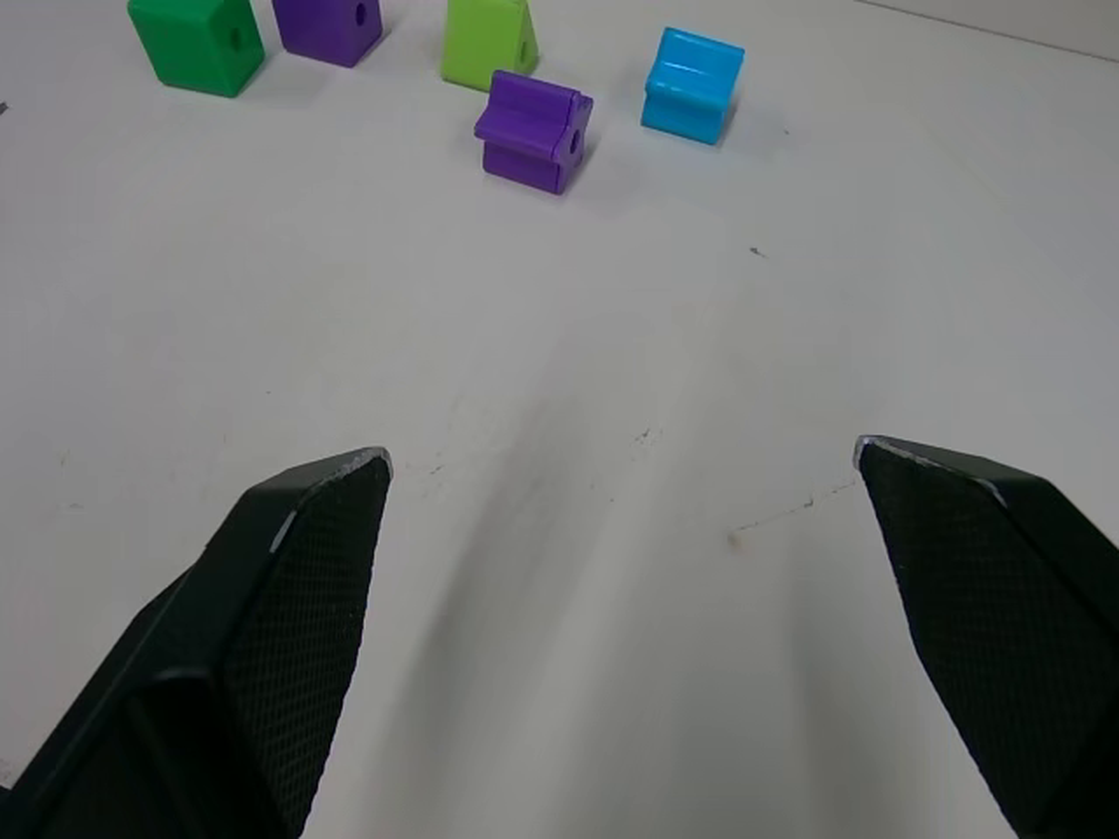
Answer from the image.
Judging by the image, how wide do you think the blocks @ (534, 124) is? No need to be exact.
To grasp the blocks @ (534, 124), the gripper must open about 4 centimetres.
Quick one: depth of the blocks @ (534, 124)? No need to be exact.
The distance between the lens and the blocks @ (534, 124) is 22 centimetres.
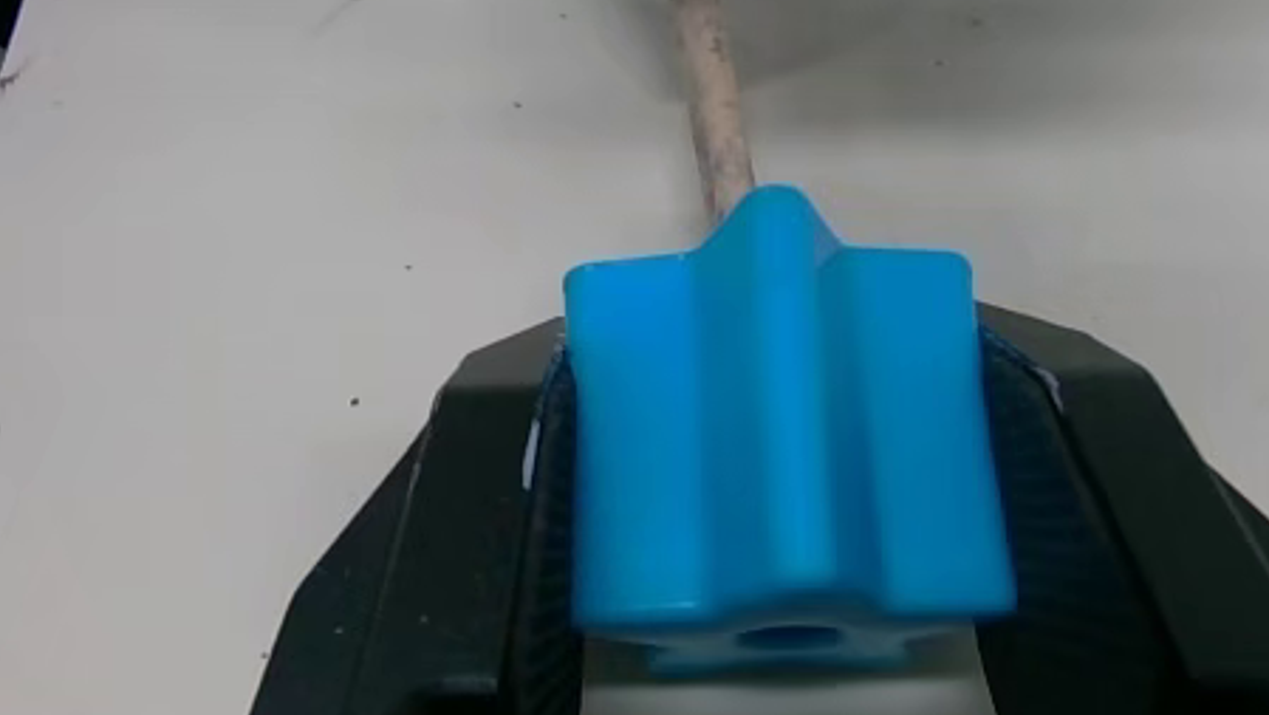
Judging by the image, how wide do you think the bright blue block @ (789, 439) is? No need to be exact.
To grasp the bright blue block @ (789, 439), the gripper must open about 3 centimetres.
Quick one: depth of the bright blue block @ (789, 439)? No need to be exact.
The distance between the lens and the bright blue block @ (789, 439) is 7 centimetres.
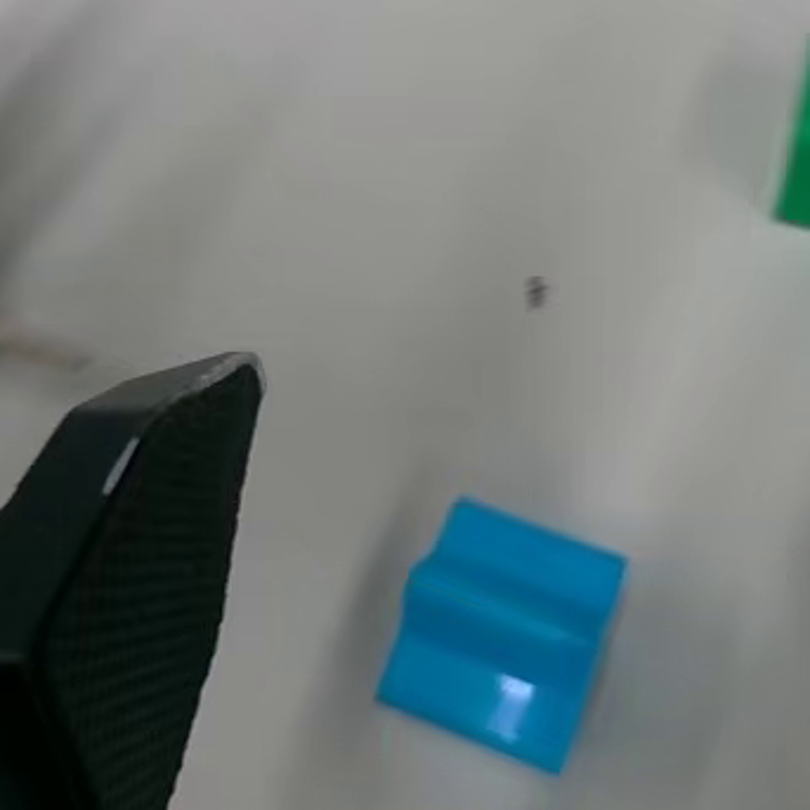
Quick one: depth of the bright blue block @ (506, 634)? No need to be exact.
The distance between the lens and the bright blue block @ (506, 634) is 14 centimetres.
